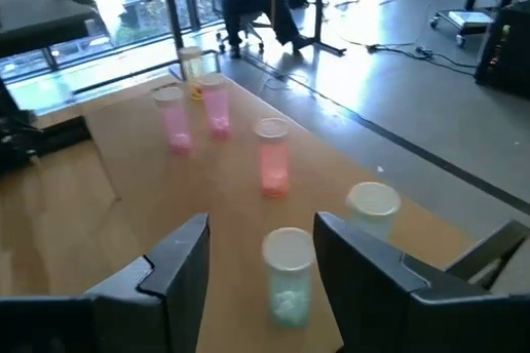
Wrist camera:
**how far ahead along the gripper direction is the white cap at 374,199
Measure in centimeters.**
6.9 cm

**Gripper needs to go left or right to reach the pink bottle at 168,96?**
Left

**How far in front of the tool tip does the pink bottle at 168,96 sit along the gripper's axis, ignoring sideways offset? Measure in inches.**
8.4 in

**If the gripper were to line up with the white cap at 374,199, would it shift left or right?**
Right

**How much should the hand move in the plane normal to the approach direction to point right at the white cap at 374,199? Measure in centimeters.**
6.5 cm to the right, 2.5 cm down

